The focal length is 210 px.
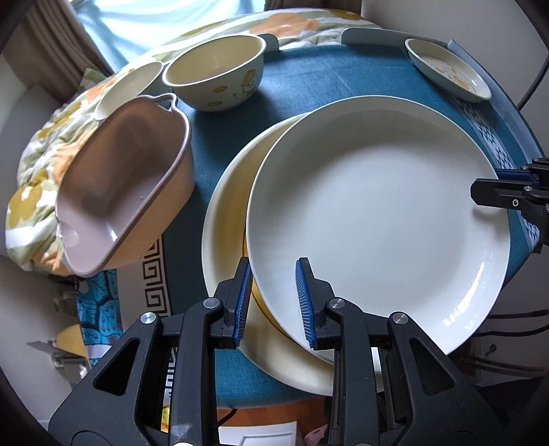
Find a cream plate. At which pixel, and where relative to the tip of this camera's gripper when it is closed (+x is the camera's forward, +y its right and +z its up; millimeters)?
(226, 220), offset (-4, -29, 29)

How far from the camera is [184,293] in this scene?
0.459ft

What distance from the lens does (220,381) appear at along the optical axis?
0.111m

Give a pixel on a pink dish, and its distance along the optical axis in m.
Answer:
[127,178], 0.185 m

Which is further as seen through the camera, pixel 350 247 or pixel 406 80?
pixel 406 80

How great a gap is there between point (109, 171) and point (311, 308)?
8.95 inches

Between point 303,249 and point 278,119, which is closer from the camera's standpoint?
point 303,249

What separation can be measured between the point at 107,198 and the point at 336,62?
32.6 centimetres

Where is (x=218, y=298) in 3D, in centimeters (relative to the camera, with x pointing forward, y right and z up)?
(7.7, -2.2, -3.6)

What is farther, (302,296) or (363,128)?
(363,128)

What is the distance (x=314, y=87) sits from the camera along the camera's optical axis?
0.676 ft

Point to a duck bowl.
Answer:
[216,74]

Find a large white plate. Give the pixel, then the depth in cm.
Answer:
(374, 213), 12.4 cm

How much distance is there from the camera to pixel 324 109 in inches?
5.19

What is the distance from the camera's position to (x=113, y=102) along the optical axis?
199 mm

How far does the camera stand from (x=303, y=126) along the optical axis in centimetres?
13.2

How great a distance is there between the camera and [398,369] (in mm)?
43

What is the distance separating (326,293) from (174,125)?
0.492ft

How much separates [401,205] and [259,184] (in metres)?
0.092

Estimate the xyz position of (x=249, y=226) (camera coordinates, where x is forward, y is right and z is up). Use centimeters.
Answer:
(11.2, -1.3, -0.9)

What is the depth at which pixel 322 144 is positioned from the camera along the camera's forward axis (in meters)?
0.139
